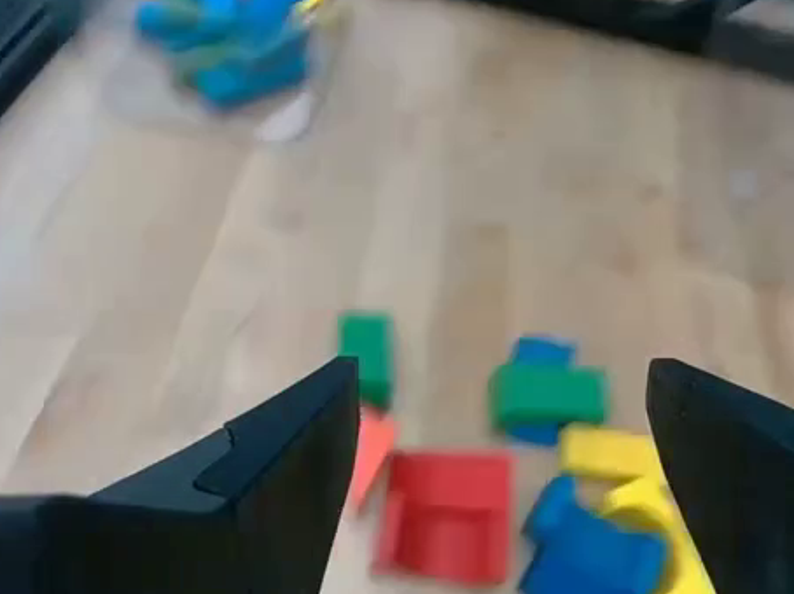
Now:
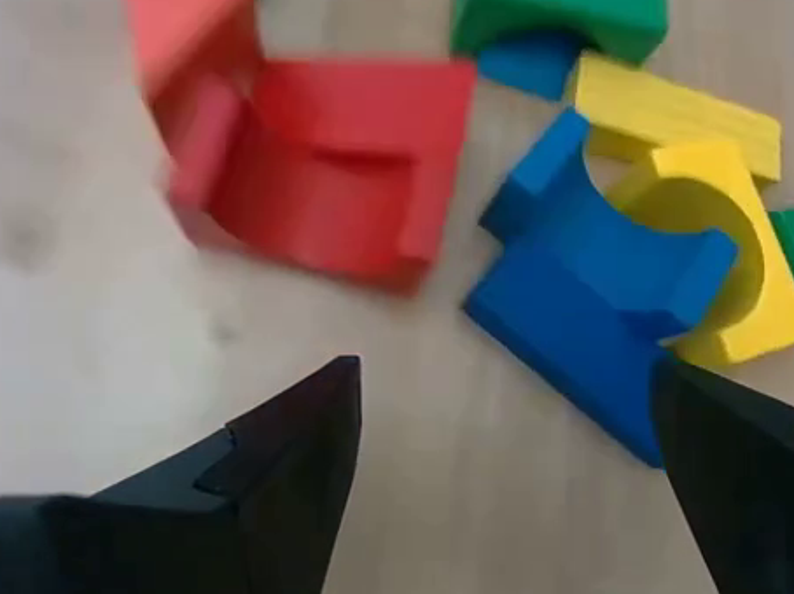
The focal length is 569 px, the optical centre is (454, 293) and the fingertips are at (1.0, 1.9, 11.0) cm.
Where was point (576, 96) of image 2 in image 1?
[565, 455]
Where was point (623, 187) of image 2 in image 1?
[598, 507]
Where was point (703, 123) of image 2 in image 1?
[640, 455]
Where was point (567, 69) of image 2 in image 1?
[559, 433]
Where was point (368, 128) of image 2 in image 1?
[461, 496]
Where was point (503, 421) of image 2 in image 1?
out of view
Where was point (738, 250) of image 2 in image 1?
[668, 547]
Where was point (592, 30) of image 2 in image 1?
[567, 416]
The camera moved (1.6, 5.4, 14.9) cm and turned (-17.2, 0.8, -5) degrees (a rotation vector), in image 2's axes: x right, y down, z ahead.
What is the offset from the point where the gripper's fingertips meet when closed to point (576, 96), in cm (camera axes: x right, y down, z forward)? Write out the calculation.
Match in image 1: (565, 455)
Lens distortion: small
Corrected for the turn = (565, 455) rotated by (17.2, -0.8, 5) degrees = (546, 288)
Parallax in y = 288 − 96 = 192 px
Pixels from centre = 288 − 293 = -5 px
Depth = (focal length × move down − pixels from centre × move ahead) / parallax = (569 × 5.4 − (-5) × 14.9) / 192 = (3072.6 − (-74.5)) / 192 = 3147.1 / 192 = 16.4 cm
Right of the camera = (x − centre x) × depth / focal length = (576 − 454) × 16.4 / 569 = 3.5 cm
Down from the camera = (y − centre y) × depth / focal length = (96 − 293) × 16.4 / 569 = -5.7 cm
From the fingertips = (right, down, depth) − fingertips = (3.5, -5.7, 16.4) − (1.0, 1.9, 11.0) = (2.5, -7.6, 5.4) cm
Would closing now pinch that exact spot? no
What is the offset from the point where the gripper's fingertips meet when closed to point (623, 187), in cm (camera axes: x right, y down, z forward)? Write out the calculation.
Match in image 1: (598, 507)
Lens distortion: small
Corrected for the turn = (598, 507) rotated by (17.2, -0.8, 5) degrees = (570, 337)
Parallax in y = 337 − 187 = 150 px
Pixels from centre = 337 − 293 = 44 px
Depth = (focal length × move down − pixels from centre × move ahead) / parallax = (569 × 5.4 − 44 × 14.9) / 150 = (3072.6 − 655.6) / 150 = 2417 / 150 = 16.1 cm
Right of the camera = (x − centre x) × depth / focal length = (623 − 454) × 16.1 / 569 = 4.8 cm
Down from the camera = (y − centre y) × depth / focal length = (187 − 293) × 16.1 / 569 = -3.0 cm
From the fingertips = (right, down, depth) − fingertips = (4.8, -3.0, 16.1) − (1.0, 1.9, 11.0) = (3.8, -4.9, 5.1) cm
Would closing now pinch that exact spot? no
